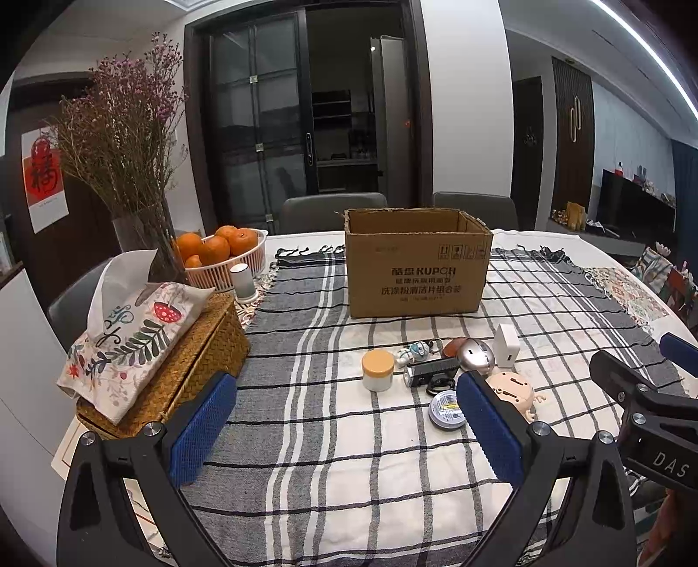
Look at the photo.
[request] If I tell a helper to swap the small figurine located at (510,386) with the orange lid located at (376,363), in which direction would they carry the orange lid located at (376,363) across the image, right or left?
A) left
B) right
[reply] B)
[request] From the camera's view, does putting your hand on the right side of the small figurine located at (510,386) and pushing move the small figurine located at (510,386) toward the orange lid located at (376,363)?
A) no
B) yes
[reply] B)
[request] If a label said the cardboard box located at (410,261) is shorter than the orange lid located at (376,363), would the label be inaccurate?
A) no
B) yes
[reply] B)
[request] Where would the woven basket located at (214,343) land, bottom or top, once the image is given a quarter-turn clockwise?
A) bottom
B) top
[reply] B)
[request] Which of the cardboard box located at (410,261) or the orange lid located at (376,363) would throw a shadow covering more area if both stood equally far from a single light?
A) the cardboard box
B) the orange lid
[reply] A)
